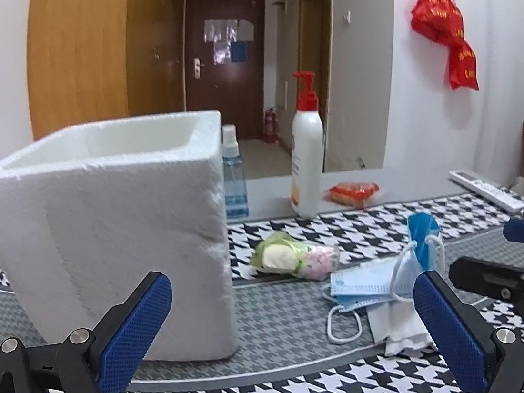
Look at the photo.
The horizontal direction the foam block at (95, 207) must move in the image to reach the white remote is right.
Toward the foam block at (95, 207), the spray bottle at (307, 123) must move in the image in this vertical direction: down.
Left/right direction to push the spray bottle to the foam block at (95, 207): left.
